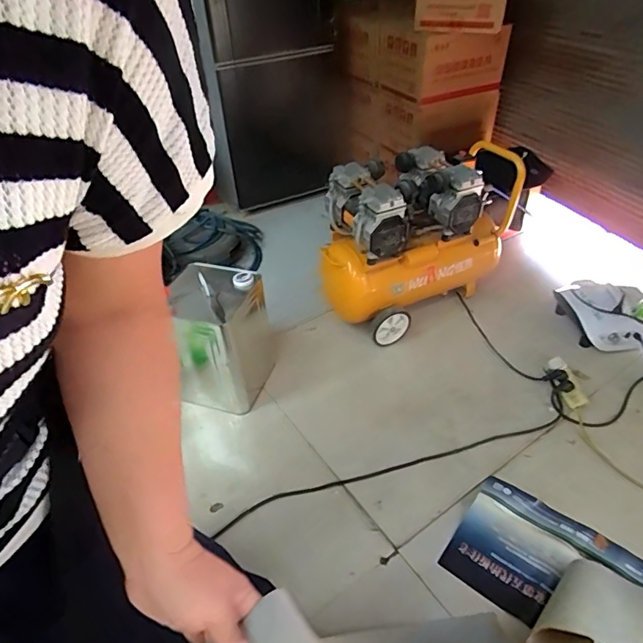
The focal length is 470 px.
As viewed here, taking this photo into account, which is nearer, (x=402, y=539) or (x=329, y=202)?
(x=402, y=539)

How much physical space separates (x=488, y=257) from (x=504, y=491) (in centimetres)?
77.7

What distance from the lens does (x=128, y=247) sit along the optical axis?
26.6 centimetres

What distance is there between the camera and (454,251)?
154.5 centimetres

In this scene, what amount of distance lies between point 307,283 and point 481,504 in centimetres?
156.4

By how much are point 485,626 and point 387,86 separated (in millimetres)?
1874

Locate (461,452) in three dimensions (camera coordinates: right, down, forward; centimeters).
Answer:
(36.5, 34.1, 122.8)

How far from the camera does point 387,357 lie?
5.153ft

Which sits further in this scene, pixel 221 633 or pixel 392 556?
pixel 392 556

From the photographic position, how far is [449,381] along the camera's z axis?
1.479m

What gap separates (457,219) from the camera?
1429 millimetres

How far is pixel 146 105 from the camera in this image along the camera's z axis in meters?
0.218

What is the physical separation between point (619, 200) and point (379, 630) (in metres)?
1.597

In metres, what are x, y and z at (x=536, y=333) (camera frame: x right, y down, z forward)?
(0.701, 0.039, 1.538)

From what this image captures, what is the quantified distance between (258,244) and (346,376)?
0.836m

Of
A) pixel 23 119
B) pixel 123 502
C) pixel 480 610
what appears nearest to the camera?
pixel 23 119

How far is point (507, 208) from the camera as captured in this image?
63.80 inches

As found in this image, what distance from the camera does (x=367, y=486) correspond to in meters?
1.178

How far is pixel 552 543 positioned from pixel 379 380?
0.640 meters

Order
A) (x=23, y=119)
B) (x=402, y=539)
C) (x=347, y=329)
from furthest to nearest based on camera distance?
(x=347, y=329) → (x=402, y=539) → (x=23, y=119)

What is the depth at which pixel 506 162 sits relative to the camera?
1.530 meters

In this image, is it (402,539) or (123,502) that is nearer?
(123,502)

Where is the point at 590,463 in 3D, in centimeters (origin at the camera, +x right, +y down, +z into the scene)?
(68.2, 36.1, 119.4)
